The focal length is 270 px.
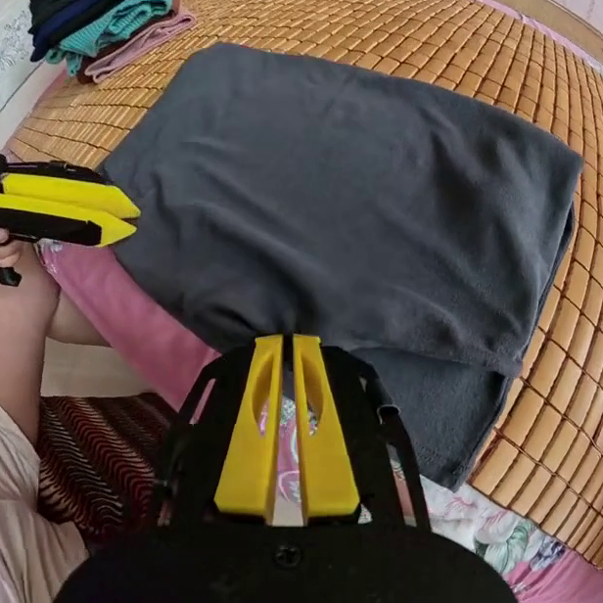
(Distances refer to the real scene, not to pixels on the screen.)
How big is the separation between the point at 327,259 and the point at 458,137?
18.1 centimetres

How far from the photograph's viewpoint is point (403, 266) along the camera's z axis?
0.607ft

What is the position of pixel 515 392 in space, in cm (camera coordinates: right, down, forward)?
(15.5, 5.9, 15.5)

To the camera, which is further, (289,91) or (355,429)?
(289,91)

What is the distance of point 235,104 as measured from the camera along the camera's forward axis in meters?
0.262

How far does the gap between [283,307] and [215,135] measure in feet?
0.661

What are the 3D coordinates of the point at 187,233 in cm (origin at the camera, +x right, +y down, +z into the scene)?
(-9.6, -6.0, 21.9)

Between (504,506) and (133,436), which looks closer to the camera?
(504,506)

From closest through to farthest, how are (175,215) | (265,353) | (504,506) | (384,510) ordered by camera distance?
(384,510)
(265,353)
(504,506)
(175,215)

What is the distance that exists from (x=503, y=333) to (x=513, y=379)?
0.107 feet

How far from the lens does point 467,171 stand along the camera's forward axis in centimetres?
19.6

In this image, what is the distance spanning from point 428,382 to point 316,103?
27.7 centimetres

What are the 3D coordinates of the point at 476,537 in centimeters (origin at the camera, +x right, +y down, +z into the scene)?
(13.7, 17.1, 13.1)

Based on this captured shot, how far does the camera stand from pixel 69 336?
0.408 m

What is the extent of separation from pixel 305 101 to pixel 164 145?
158 mm

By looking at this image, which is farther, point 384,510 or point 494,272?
point 494,272

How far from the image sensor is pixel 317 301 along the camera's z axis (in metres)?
0.182

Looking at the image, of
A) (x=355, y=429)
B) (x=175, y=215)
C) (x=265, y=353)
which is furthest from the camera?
(x=175, y=215)

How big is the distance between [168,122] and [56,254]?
224 mm

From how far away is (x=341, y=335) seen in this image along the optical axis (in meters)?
0.175

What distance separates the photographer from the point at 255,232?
0.206 m

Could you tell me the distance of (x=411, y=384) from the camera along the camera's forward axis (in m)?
0.163

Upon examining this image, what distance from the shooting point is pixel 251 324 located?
18.6 centimetres
